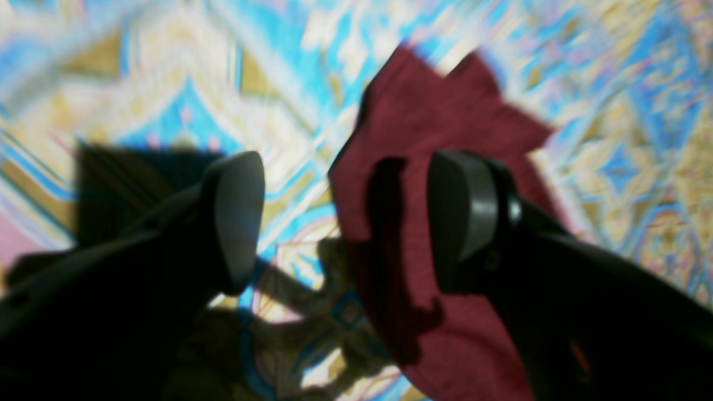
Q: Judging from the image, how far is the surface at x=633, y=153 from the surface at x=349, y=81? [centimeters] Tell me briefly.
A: As the crow flies, the surface at x=633, y=153 to the surface at x=349, y=81 is 20.7 cm.
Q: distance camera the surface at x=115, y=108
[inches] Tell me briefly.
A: The camera sees the surface at x=115, y=108 at a depth of 4.1 in.
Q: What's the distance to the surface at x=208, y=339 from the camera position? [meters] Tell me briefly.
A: In camera coordinates, the surface at x=208, y=339 has a depth of 0.118 m.
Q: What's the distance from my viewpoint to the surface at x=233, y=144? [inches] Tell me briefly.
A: Relative to the camera, the surface at x=233, y=144 sits at a depth of 4.7 in.
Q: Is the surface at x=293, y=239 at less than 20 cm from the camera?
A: Yep
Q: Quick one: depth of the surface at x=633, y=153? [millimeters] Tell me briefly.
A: From the viewpoint of this photo, the surface at x=633, y=153 is 222 mm away.
